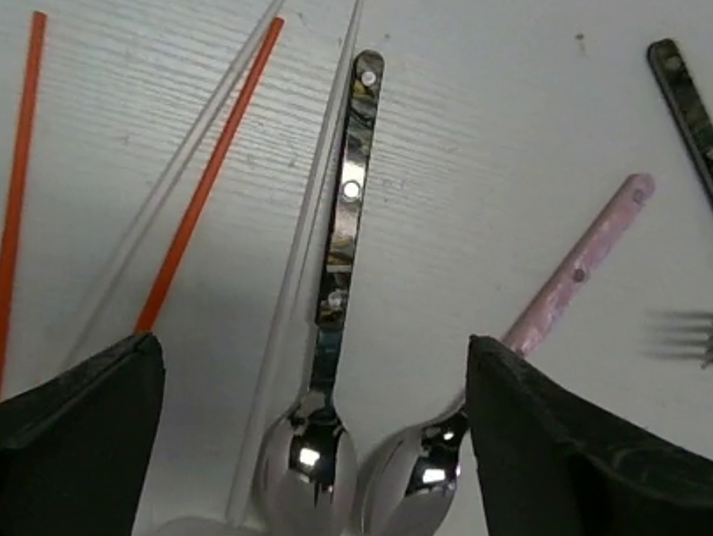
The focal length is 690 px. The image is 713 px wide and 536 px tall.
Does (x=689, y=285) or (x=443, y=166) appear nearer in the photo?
(x=443, y=166)

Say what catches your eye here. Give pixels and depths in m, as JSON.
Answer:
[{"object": "dark-handled fork", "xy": [705, 160], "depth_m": 0.322}, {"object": "dark-handled spoon", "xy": [341, 266], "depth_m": 0.287}, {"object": "pink-handled spoon", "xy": [534, 318], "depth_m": 0.314}]

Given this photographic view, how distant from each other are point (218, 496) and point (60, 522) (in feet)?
0.707

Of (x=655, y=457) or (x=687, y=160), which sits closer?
(x=655, y=457)

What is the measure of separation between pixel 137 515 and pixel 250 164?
0.516 ft

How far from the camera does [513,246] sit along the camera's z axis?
12.37 inches

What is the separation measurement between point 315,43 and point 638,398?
227 mm

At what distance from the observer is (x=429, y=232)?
304 millimetres

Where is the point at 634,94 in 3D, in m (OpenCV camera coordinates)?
(0.127, -0.079, 0.318)

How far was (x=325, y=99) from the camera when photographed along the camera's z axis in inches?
11.30

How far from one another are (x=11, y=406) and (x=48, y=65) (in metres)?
0.202

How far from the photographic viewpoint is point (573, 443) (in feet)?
0.285

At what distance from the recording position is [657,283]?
1.095ft

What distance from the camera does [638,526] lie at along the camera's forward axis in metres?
0.063

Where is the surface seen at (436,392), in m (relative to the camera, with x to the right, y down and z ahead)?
(0.036, 0.057, 0.315)

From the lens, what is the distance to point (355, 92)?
0.281 m

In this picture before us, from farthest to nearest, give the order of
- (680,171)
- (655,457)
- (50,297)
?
(680,171)
(50,297)
(655,457)

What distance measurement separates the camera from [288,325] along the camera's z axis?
11.64 inches
